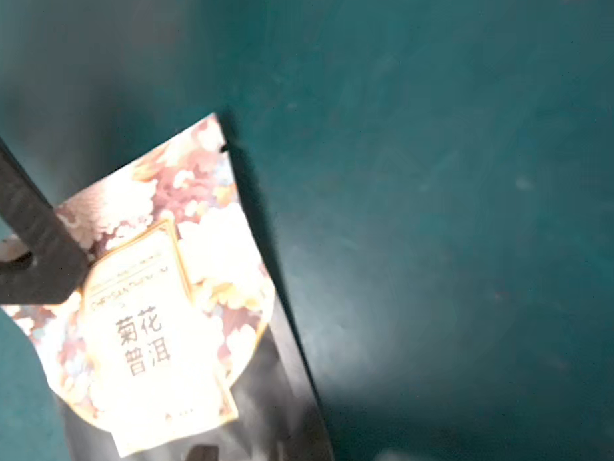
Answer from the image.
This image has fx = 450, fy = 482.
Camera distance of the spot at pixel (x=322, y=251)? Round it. Maybe 4in.
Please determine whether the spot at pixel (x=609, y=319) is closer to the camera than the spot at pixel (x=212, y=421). yes
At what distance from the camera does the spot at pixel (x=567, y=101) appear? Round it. 4in from the camera.
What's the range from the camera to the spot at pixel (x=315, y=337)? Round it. About 4in from the camera.
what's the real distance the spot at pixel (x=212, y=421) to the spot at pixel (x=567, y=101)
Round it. About 4in, straight-line.
